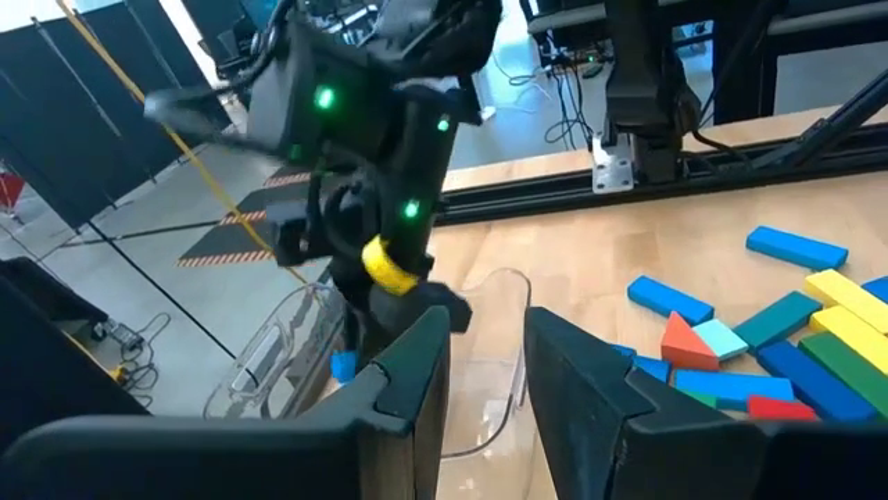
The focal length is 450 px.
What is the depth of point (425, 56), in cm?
26.2
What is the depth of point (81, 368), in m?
1.22
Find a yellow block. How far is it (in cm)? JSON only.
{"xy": [830, 286], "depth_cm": 36.8}
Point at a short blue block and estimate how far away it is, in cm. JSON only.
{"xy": [648, 292], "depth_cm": 42.6}
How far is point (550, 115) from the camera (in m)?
3.17
